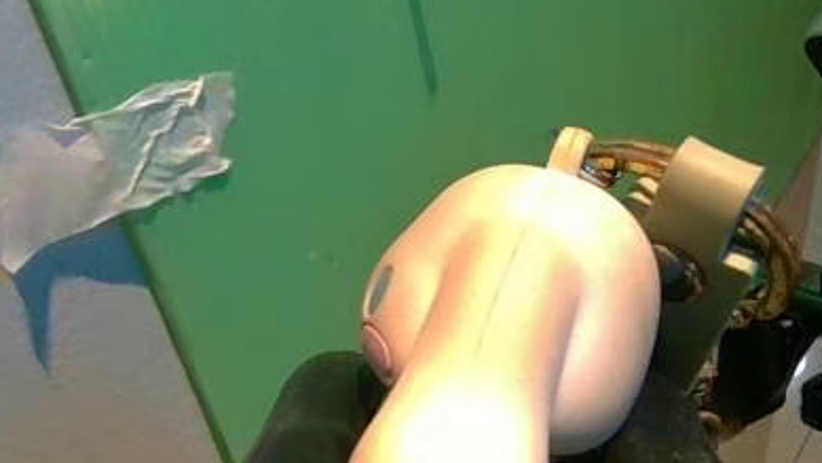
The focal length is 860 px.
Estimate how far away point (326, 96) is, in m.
0.23
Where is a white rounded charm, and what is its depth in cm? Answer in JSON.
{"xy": [497, 362], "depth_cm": 6.8}
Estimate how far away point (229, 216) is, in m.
0.22
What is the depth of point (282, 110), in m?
0.23
